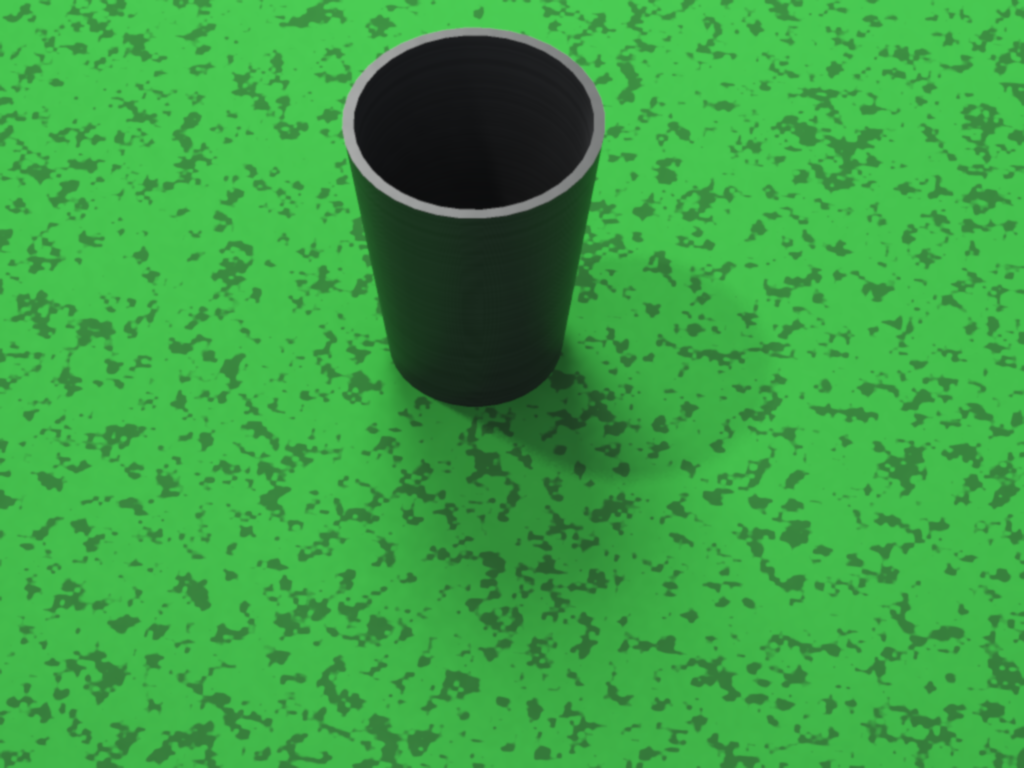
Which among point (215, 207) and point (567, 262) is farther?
point (215, 207)

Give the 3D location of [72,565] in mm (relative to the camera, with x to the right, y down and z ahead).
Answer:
(-120, 50, 1171)

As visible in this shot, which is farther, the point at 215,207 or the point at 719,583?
the point at 215,207

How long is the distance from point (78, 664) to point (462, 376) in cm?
13.6

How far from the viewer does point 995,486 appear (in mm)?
1189

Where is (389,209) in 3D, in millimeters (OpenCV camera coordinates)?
(-33, -46, 1142)

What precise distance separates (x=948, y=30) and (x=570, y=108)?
0.582 ft

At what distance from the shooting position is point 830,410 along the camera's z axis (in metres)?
1.21

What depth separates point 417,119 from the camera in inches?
46.81

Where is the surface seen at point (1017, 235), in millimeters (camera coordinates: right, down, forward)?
(147, -43, 1249)

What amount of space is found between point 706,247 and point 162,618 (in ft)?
0.67

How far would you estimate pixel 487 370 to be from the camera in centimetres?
119.2

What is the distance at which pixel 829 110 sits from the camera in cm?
128.2

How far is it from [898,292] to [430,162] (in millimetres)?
143

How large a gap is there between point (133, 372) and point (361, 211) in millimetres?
94

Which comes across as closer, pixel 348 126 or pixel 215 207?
pixel 348 126

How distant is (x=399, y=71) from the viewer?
1.17m

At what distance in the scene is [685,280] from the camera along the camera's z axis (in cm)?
123.8

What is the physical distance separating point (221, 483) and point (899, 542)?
0.19m

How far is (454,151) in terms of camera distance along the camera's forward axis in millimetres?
1202

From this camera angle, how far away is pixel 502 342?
46.53 inches
